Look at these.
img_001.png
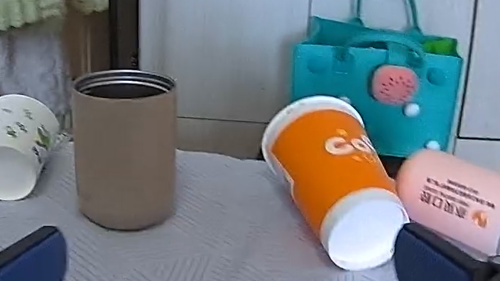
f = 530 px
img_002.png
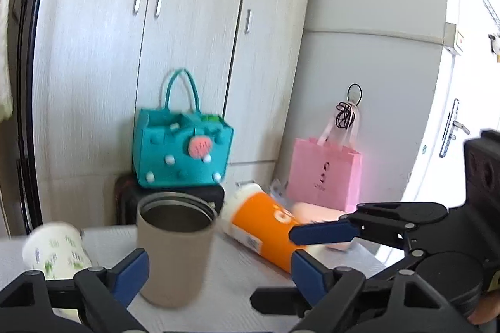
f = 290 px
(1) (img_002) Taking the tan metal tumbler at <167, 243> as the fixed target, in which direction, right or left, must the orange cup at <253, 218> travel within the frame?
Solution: left
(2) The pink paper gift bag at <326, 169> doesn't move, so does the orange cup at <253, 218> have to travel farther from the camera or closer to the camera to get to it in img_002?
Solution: farther
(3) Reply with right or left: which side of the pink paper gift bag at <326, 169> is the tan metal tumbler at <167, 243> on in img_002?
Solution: left
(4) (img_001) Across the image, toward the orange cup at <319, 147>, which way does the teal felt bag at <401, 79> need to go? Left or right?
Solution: left
